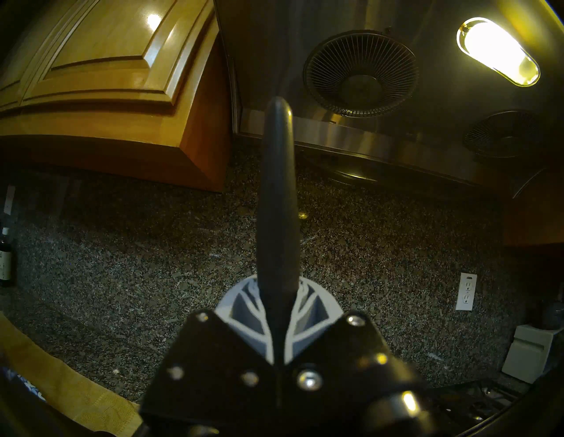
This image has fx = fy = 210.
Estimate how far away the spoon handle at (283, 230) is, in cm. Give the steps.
Physical size ≈ 2.1 cm
Edges: (256, 230), (299, 230)
Size in pixels = 299 - 256 = 43 px
Depth = focal length * physical size / size in pixels = 210 * 2.1 / 43 = 10.3 cm
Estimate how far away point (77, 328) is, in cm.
48.3
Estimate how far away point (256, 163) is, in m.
0.579
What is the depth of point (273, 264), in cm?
9.6
